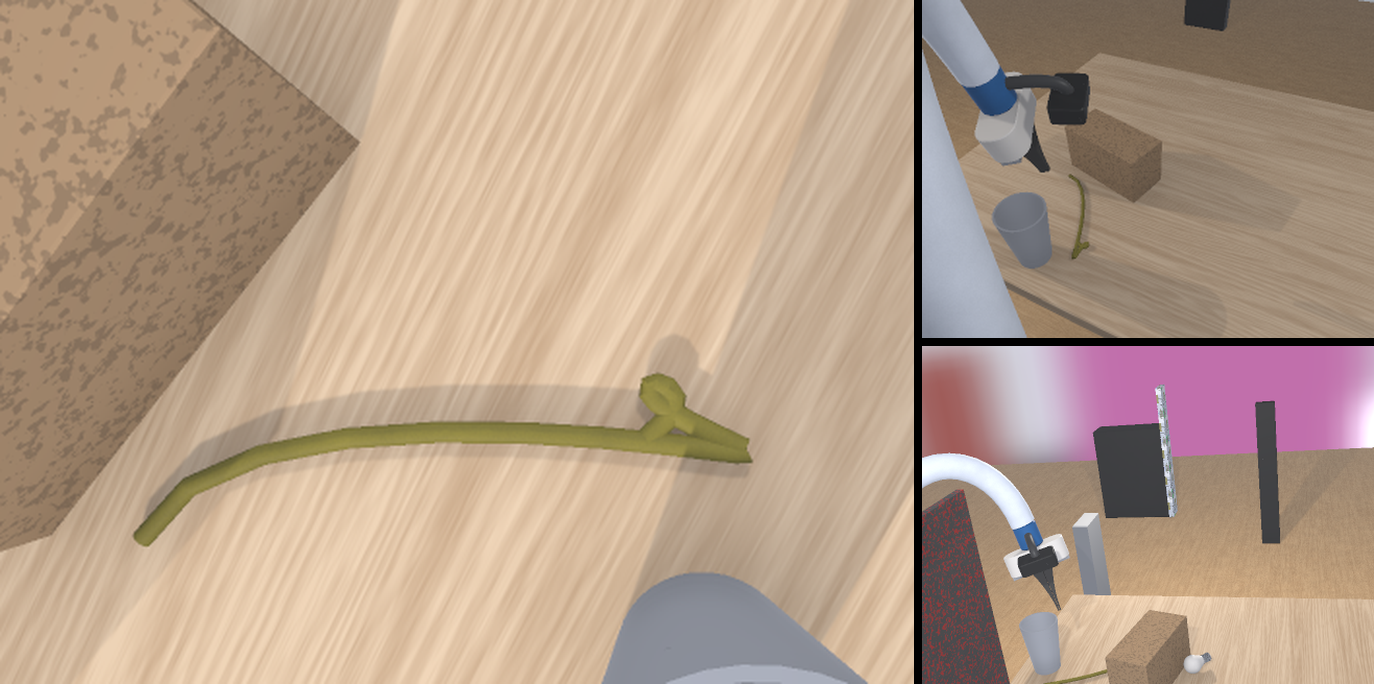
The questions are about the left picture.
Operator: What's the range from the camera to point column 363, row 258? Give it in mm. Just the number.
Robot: 262
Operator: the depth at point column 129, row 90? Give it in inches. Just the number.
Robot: 6.8
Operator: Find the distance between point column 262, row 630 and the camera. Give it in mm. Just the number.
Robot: 267
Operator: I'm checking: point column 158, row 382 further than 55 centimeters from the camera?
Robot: No.
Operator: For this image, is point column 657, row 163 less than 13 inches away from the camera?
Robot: Yes.
